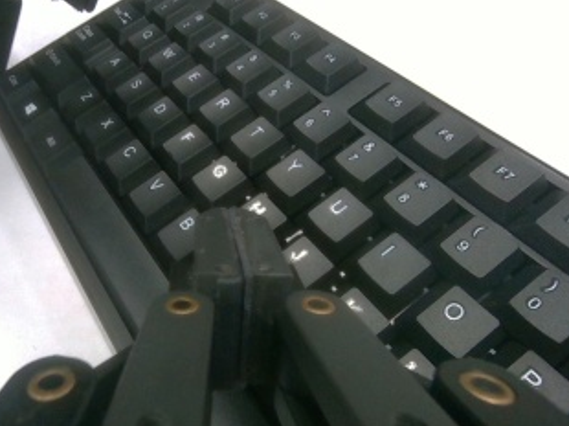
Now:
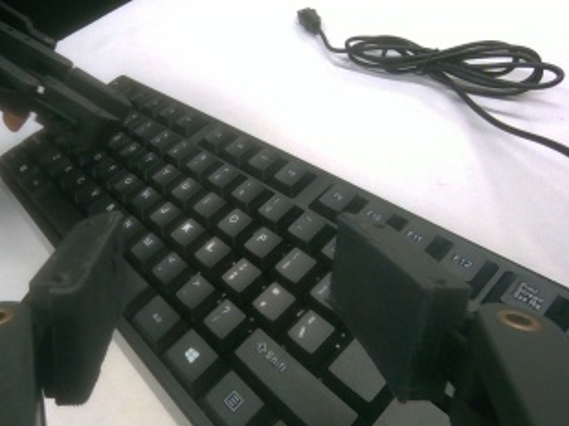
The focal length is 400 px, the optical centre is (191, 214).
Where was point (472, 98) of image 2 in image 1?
out of view
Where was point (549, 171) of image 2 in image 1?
out of view
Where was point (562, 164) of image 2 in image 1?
out of view
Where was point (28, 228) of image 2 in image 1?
[35, 215]
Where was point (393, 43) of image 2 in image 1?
out of view
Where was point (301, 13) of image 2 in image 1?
out of view
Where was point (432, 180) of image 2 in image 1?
out of view
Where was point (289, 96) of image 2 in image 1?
[488, 24]
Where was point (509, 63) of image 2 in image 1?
out of view
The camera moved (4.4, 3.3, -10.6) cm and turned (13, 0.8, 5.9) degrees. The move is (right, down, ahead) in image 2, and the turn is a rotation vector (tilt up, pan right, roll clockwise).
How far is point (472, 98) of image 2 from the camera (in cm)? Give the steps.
In image 1: out of view, so can't triangulate
Depth by eye: about 24.2 cm
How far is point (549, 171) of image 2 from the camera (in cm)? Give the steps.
In image 1: out of view, so can't triangulate
Depth by eye: about 19.6 cm
